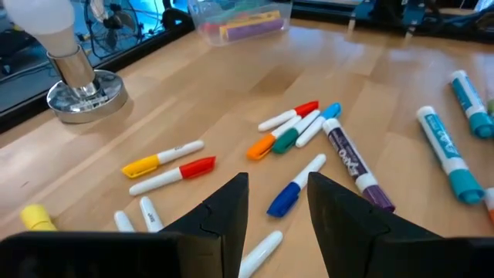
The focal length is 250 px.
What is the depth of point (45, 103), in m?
0.360
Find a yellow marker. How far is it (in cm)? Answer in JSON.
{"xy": [35, 216], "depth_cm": 21.4}
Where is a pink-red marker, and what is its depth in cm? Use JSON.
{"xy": [194, 169], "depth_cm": 25.1}
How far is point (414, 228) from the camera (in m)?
0.061
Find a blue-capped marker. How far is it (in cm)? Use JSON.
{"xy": [287, 198], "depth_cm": 21.8}
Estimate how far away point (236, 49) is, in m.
0.476
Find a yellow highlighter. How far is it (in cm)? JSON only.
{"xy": [147, 164], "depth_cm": 26.0}
